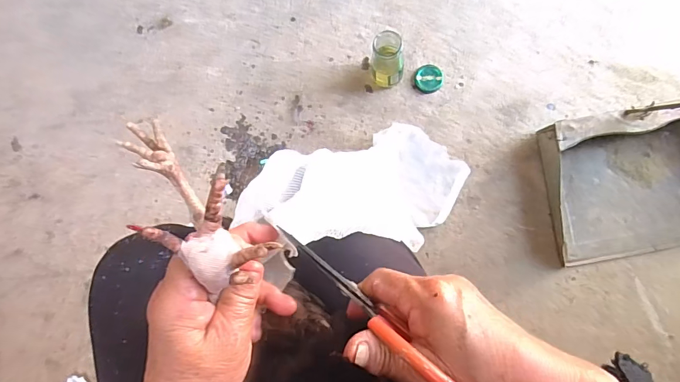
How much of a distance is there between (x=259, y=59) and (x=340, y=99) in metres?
0.185

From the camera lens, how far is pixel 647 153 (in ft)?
2.428

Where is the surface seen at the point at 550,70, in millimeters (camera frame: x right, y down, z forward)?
(401, -231, 769)

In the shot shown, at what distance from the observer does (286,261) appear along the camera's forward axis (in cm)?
29.7

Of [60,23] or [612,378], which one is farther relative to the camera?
[60,23]

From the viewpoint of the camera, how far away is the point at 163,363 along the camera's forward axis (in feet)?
0.751

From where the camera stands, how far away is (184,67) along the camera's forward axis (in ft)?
2.696

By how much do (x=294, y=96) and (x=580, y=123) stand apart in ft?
1.685

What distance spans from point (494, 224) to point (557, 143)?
178 mm

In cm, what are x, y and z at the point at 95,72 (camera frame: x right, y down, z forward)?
(-50.2, -24.2, 82.7)

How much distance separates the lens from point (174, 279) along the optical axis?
0.775 feet

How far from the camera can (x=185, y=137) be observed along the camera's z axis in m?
0.798

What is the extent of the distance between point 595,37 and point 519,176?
0.304 m

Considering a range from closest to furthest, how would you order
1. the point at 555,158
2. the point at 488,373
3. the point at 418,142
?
the point at 488,373 < the point at 555,158 < the point at 418,142

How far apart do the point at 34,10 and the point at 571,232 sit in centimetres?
116.6

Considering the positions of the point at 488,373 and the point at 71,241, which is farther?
the point at 71,241

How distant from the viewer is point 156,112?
798mm

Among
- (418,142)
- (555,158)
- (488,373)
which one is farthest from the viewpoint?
(418,142)

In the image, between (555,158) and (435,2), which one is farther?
(435,2)

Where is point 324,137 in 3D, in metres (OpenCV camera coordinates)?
(-0.030, -0.104, 0.788)

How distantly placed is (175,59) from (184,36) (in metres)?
0.054

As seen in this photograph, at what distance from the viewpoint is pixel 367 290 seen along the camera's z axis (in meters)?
0.268

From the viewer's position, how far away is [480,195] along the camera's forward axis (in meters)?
0.765
